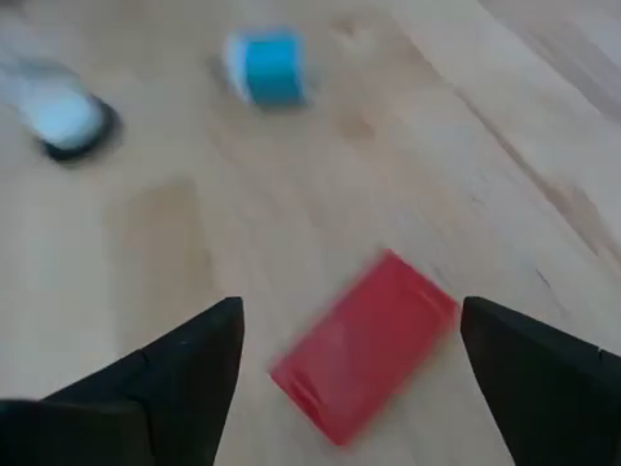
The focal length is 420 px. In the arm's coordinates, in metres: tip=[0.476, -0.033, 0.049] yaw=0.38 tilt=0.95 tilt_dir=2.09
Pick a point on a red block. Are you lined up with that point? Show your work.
Red block: pixel (362, 343)
Spot straight below the gripper: (362, 350)
Error right in the picture ~ 0.000 m
Error up in the picture ~ 0.003 m
Picture right, in the arm's axes = (cos(yaw), sin(yaw)) = (cos(0.38), sin(0.38)) = (0.929, 0.371)
Picture up, in the arm's axes = (-sin(yaw), cos(yaw)) = (-0.371, 0.929)
Move = error right * picture right + error up * picture up = 0.000 * (0.929, 0.371) + 0.003 * (-0.371, 0.929) = (-0.001, 0.003) m
Target = tip + move = (0.476, -0.033) + (-0.001, 0.003) = (0.475, -0.030) m
Length of the move = sqrt((-0.001)**2 + 0.003**2) = 0.003 m
Lined up (within 0.02 m)? 0.003 < 0.02, so yes
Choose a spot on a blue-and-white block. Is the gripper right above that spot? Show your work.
Blue-and-white block: pixel (267, 67)
Spot straight below the gripper: (362, 350)
Error right in the picture ~ -0.035 m
Error up in the picture ~ 0.137 m
Picture right, in the arm's axes = (cos(yaw), sin(yaw)) = (cos(0.38), sin(0.38)) = (0.929, 0.371)
Picture up, in the arm's axes = (-sin(yaw), cos(yaw)) = (-0.371, 0.929)
Move = error right * picture right + error up * picture up = -0.035 * (0.929, 0.371) + 0.137 * (-0.371, 0.929) = (-0.083, 0.114) m
Target = tip + move = (0.476, -0.033) + (-0.083, 0.114) = (0.393, 0.081) m
Length of the move = sqrt((-0.083)**2 + 0.114**2) = 0.141 m
Lined up (within 0.02 m)? 0.141 >= 0.02, so no
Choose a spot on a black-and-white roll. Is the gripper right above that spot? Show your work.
Black-and-white roll: pixel (65, 122)
Spot straight below the gripper: (362, 350)
Error right in the picture ~ -0.148 m
Error up in the picture ~ 0.129 m
Picture right, in the arm's axes = (cos(yaw), sin(yaw)) = (cos(0.38), sin(0.38)) = (0.929, 0.371)
Picture up, in the arm's axes = (-sin(yaw), cos(yaw)) = (-0.371, 0.929)
Move = error right * picture right + error up * picture up = -0.148 * (0.929, 0.371) + 0.129 * (-0.371, 0.929) = (-0.185, 0.065) m
Target = tip + move = (0.476, -0.033) + (-0.185, 0.065) = (0.291, 0.032) m
Length of the move = sqrt((-0.185)**2 + 0.065**2) = 0.196 m
Lined up (within 0.02 m)? 0.196 >= 0.02, so no
